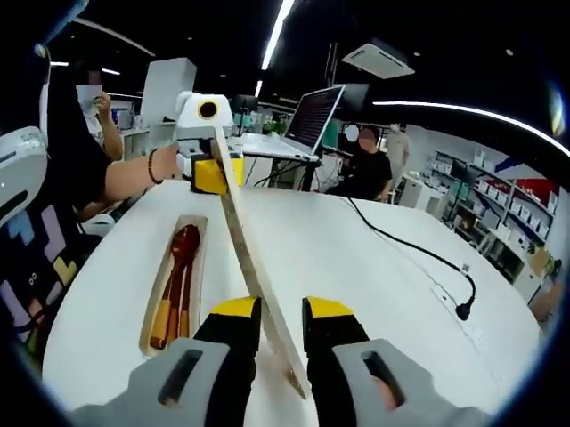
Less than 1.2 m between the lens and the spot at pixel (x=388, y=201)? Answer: No
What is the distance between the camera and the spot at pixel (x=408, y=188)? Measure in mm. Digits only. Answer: 2710
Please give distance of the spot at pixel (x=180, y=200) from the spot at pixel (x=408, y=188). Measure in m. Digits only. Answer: 3.379
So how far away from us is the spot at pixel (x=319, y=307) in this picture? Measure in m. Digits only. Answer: 0.091
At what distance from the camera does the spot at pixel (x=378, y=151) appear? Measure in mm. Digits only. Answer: 1800
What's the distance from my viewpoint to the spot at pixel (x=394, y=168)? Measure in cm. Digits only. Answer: 206.3
